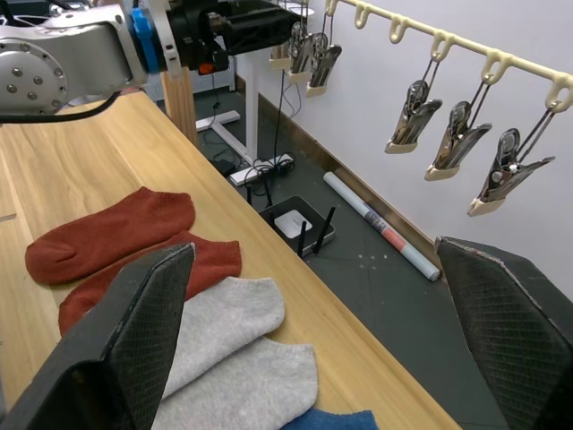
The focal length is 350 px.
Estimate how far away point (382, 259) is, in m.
1.206
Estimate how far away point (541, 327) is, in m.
0.063
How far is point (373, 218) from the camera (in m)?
1.294
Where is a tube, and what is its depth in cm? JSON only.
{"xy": [380, 228], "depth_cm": 126.7}
